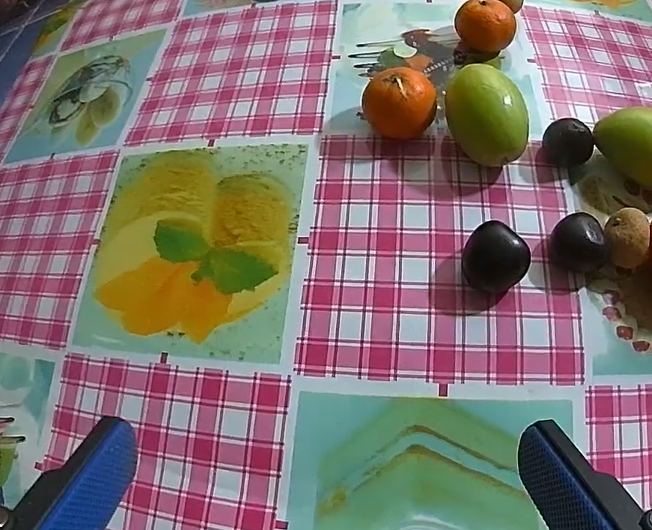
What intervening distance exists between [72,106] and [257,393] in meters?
0.25

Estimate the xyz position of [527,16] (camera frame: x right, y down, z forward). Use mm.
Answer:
(134, -167, 254)

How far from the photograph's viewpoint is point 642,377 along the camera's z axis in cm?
16.0

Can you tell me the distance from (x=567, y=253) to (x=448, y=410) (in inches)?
3.27

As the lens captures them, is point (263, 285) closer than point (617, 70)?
Yes

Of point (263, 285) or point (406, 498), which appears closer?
point (406, 498)

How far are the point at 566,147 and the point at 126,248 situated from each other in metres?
0.23

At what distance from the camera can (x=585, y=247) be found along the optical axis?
17.2 cm

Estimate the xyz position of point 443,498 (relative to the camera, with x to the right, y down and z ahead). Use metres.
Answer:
(0.045, 0.088, 0.154)

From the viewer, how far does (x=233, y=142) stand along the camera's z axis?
0.24 meters

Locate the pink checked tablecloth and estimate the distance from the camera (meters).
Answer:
(391, 312), 0.190 meters

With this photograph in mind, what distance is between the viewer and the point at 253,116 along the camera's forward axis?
247mm

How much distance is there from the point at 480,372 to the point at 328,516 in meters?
0.08

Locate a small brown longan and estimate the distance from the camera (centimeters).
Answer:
(627, 238), 16.6 centimeters

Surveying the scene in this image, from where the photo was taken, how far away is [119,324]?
208 mm

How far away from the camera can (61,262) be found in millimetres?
230

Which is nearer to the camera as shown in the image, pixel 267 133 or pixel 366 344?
pixel 366 344

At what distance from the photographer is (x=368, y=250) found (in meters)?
0.20

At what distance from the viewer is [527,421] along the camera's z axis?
6.40 inches

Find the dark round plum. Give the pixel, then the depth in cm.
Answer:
(494, 256), 17.3 cm
